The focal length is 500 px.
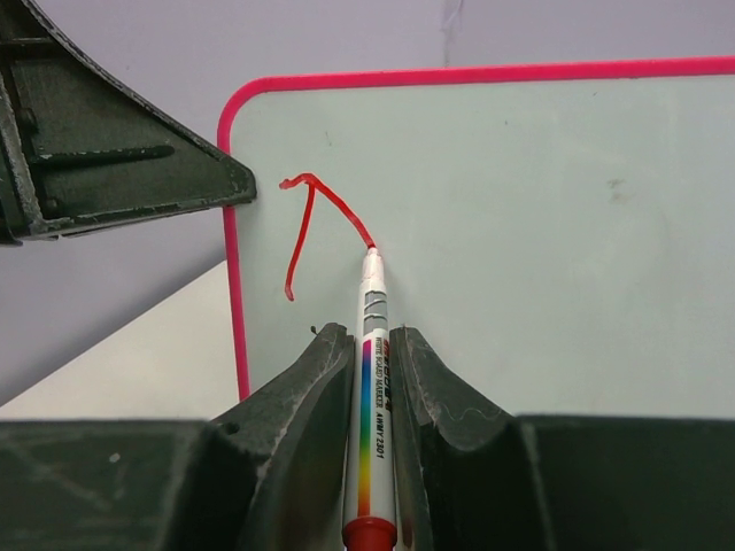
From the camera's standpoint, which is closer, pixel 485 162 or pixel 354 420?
pixel 354 420

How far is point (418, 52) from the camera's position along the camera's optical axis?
65.8 centimetres

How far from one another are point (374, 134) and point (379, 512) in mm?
148

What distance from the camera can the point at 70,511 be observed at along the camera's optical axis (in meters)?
0.03

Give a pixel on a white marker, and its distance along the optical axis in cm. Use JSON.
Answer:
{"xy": [371, 346], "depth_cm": 13.8}

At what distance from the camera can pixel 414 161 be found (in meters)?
0.20

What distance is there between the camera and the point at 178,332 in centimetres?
49.1

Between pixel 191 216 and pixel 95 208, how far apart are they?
14.31 inches

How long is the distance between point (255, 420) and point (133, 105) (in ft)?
0.50

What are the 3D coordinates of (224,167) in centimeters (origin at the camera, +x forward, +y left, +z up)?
(20.5, 5.8, 4.4)

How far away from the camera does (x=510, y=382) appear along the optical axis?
20.3cm

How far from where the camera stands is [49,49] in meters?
0.17

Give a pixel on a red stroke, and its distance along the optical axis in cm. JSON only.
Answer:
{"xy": [306, 219], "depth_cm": 21.4}

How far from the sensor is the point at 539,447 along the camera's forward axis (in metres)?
0.03

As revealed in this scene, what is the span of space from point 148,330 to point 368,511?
1.514 feet

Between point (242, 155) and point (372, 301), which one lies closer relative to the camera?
point (372, 301)

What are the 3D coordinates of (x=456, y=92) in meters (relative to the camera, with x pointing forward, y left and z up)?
(0.187, -0.034, 0.069)

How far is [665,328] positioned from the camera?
0.18 m

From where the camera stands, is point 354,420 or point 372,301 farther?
point 372,301
